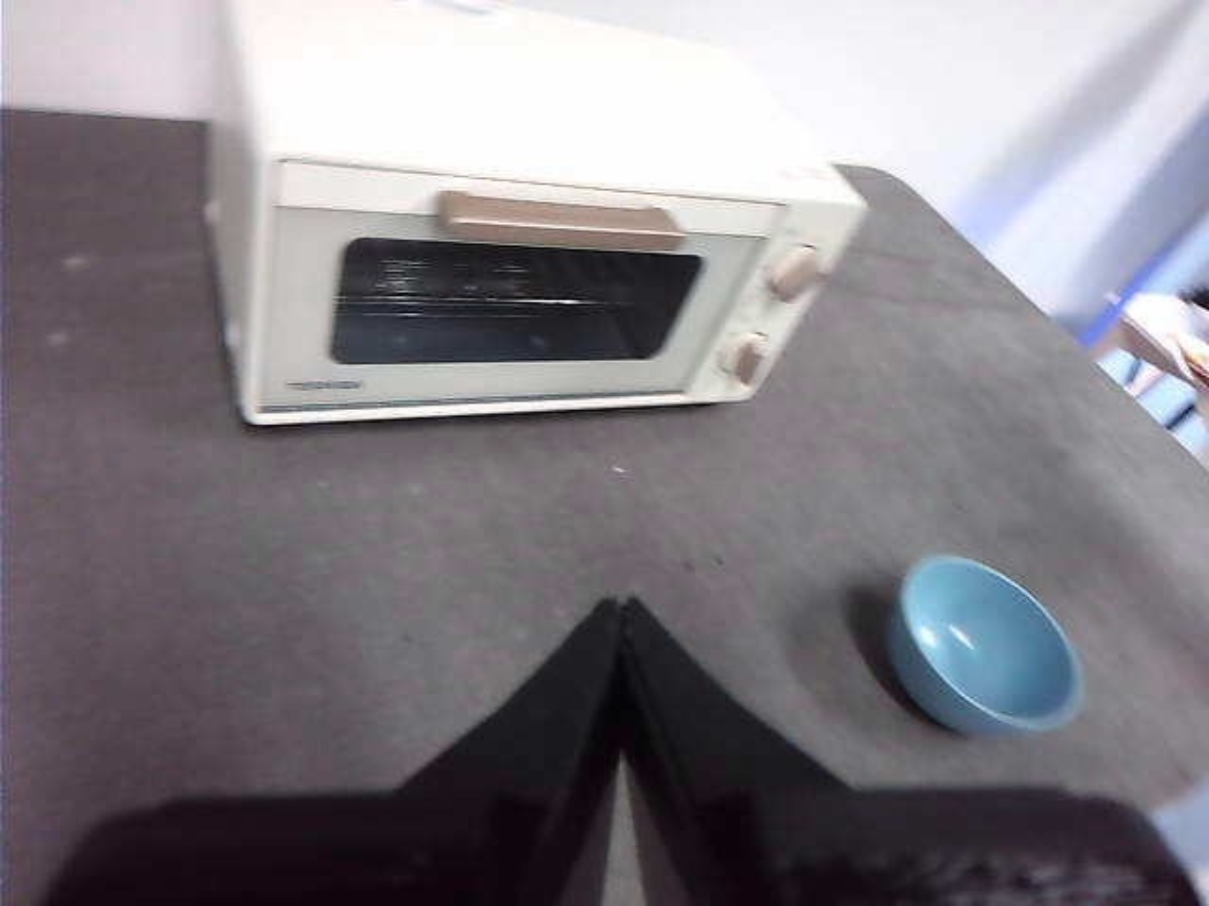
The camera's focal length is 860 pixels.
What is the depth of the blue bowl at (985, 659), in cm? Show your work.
Actual span: about 12.0 cm
Edges: (890, 644), (1070, 644)
Apparent span = 1070 - 890 = 180 px
Distance = focal length * actual span / apparent span = 860 * 12.0 / 180 = 57.3 cm
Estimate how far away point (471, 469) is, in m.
0.554
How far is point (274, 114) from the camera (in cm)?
38.1
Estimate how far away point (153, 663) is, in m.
0.409
